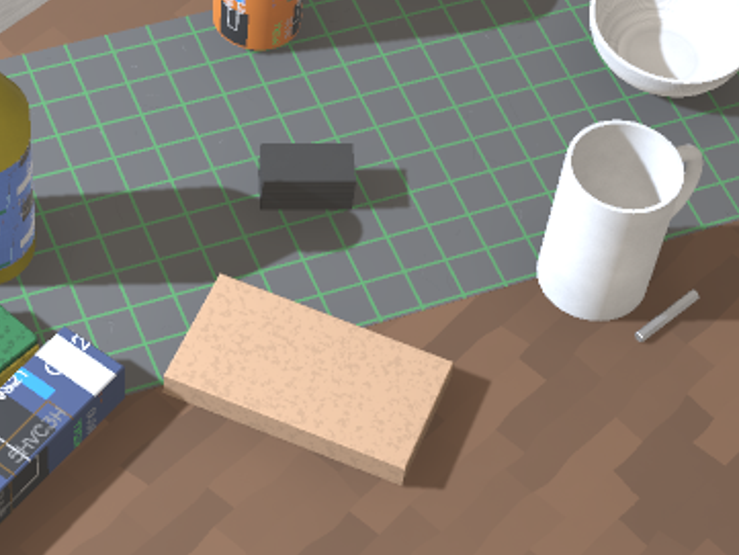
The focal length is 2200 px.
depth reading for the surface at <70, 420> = 1.3 meters
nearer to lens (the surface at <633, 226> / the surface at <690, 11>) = the surface at <633, 226>
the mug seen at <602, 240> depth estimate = 1.3 meters
